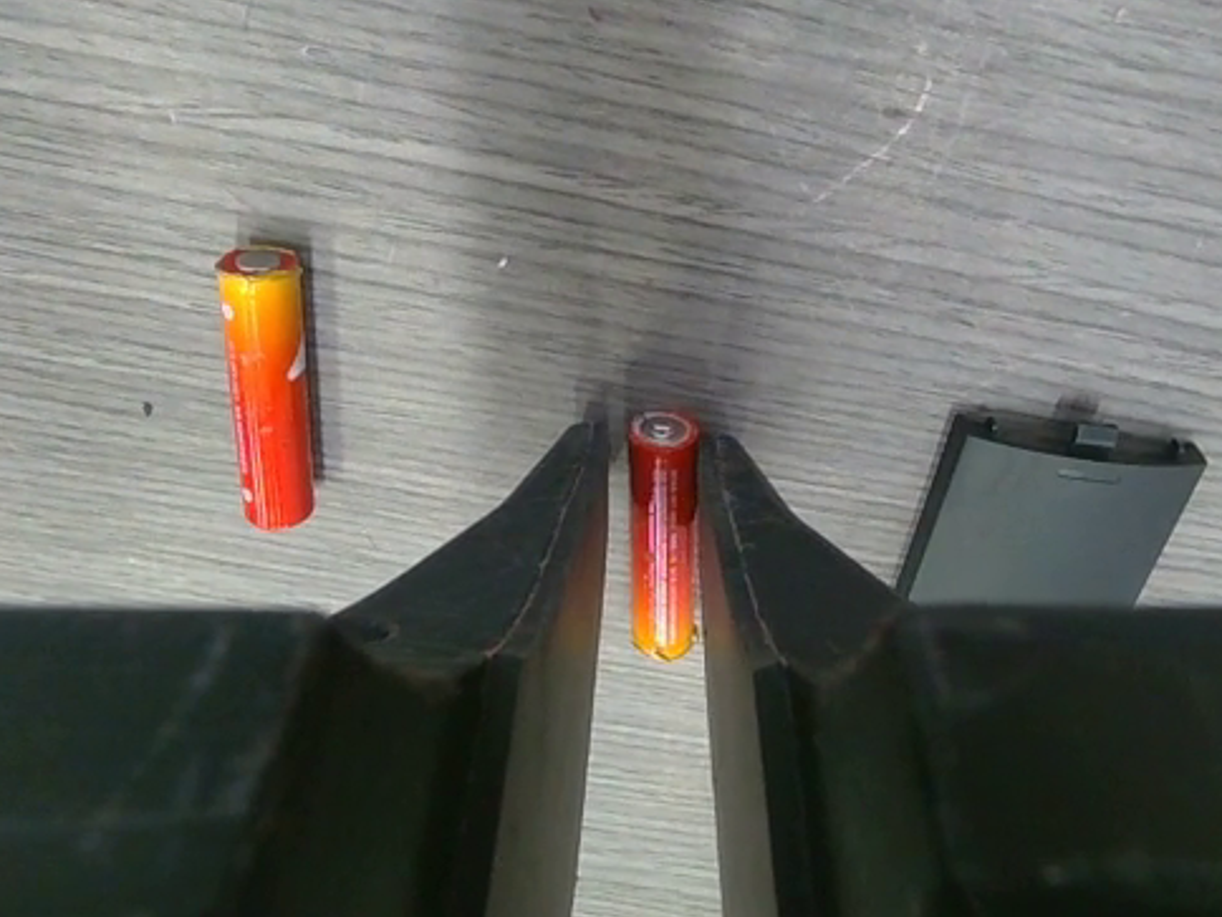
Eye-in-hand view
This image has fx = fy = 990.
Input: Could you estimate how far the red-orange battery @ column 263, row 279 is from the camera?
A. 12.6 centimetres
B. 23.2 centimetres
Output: A. 12.6 centimetres
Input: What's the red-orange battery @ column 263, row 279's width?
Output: 1.0 centimetres.
